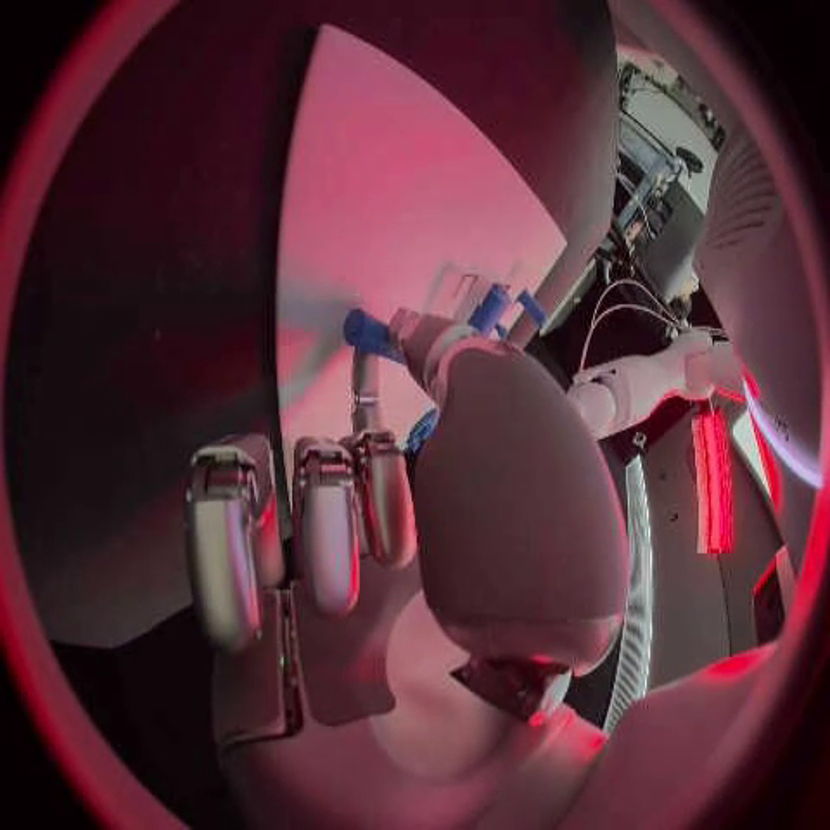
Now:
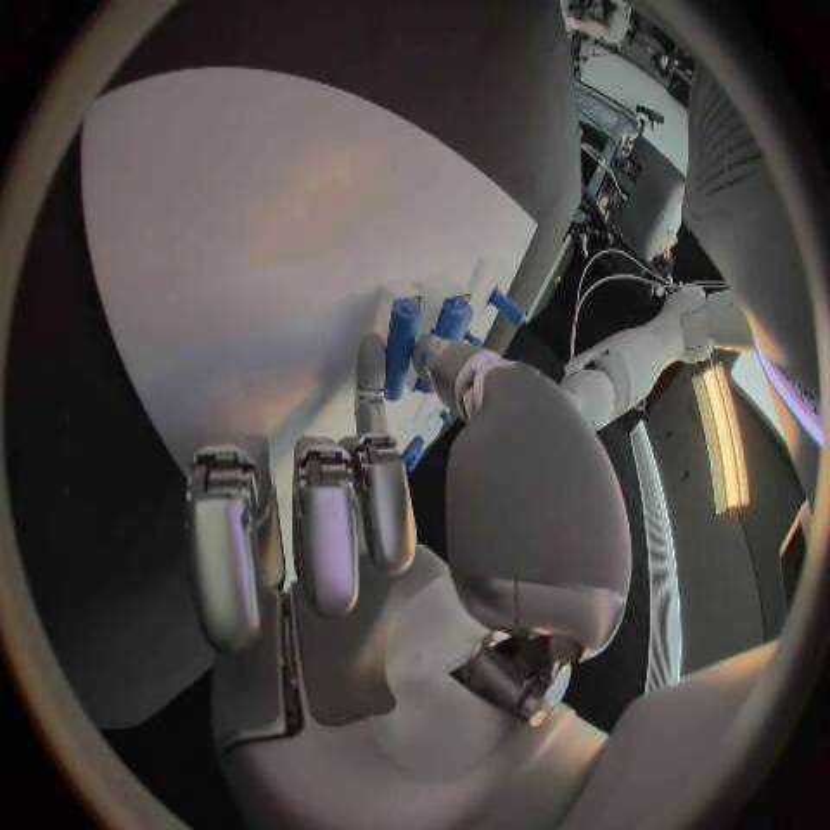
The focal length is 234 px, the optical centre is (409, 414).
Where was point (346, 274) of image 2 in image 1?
[433, 242]
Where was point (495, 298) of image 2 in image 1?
[523, 297]
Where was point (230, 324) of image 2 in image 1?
[356, 248]
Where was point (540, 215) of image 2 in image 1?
[570, 234]
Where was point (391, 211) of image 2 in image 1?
[470, 207]
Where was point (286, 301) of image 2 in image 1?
[393, 248]
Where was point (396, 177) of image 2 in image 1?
[479, 183]
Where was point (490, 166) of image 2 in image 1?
[539, 188]
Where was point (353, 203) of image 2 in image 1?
[450, 193]
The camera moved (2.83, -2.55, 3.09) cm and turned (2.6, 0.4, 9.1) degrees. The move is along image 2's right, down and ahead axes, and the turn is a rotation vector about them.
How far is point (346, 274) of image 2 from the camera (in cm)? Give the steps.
In image 1: (433, 242)
Lens distortion: too large to triangulate
Depth by eye ≈ 9.4 cm
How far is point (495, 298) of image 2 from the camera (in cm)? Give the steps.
In image 1: (523, 297)
Lens distortion: too large to triangulate
Depth by eye ≈ 23.2 cm
